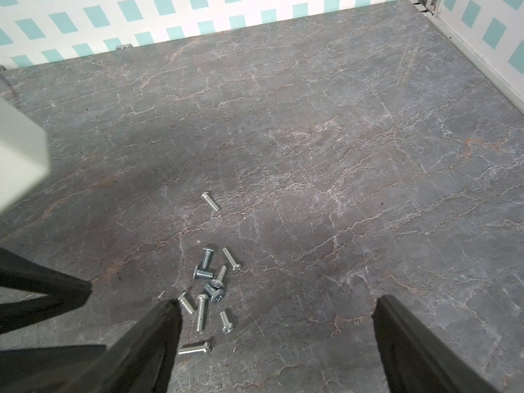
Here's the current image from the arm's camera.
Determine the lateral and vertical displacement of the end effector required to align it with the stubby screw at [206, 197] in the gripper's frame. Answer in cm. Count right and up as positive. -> -7.0, -3.0
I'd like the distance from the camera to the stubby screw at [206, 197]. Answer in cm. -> 23.5
